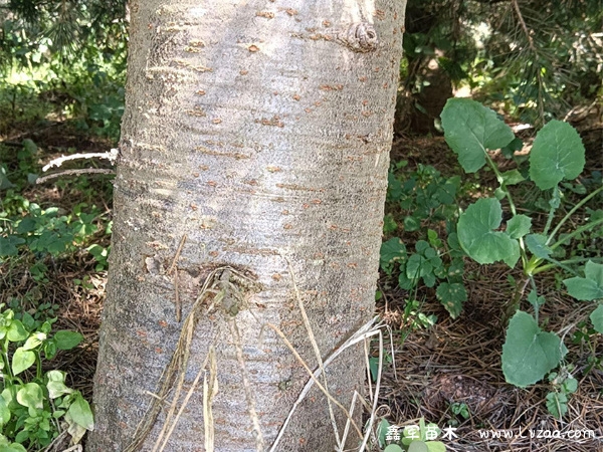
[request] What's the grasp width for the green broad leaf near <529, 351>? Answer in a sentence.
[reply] The width of the green broad leaf near <529, 351> is 6.7 cm.
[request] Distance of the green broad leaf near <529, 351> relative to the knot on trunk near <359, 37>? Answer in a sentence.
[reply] Measured point to point, the knot on trunk near <359, 37> and the green broad leaf near <529, 351> are 40.4 cm apart.
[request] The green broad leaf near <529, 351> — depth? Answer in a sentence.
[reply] Along the camera's viewing axis, the green broad leaf near <529, 351> is 89.9 cm out.
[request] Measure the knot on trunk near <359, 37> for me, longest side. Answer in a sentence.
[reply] End to end, the knot on trunk near <359, 37> spans about 3.4 cm.
